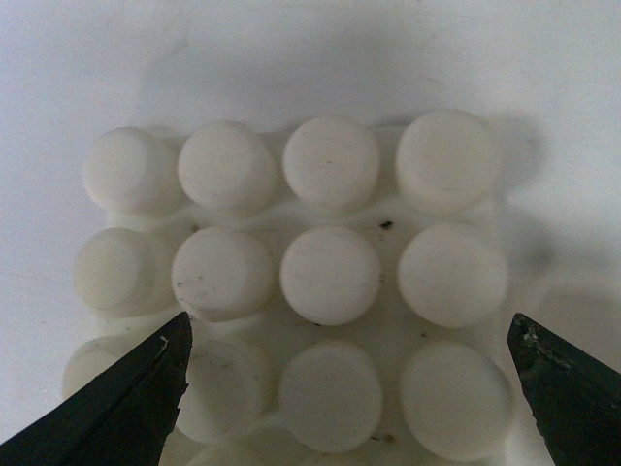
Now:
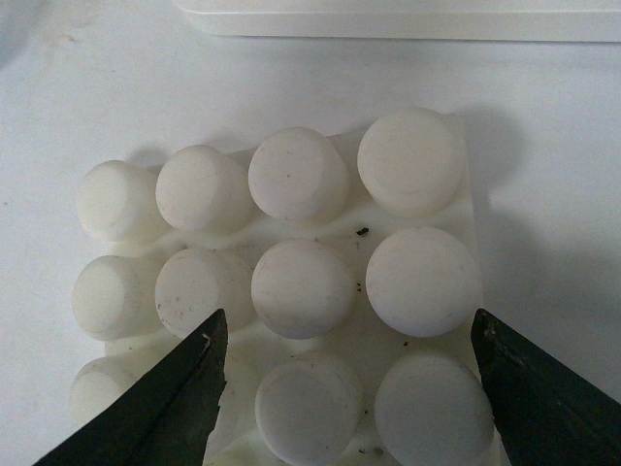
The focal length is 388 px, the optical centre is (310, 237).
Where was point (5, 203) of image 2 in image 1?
out of view
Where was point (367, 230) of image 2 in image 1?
moved
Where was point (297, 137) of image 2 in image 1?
moved
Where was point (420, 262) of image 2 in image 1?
moved
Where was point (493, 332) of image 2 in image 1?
on the gripper
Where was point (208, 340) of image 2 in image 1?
on the gripper
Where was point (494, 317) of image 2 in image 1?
on the gripper
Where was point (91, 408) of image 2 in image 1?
out of view
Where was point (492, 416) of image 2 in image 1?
on the gripper
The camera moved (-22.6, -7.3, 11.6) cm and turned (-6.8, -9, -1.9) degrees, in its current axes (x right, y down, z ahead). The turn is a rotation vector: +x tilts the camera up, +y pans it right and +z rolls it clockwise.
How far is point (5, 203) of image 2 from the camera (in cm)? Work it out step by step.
Same point in image 1: out of view, so can't triangulate
Depth ≈ 18.0 cm
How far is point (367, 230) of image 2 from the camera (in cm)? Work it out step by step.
Same point in image 1: it moved, so can't triangulate
Depth ≈ 11.5 cm
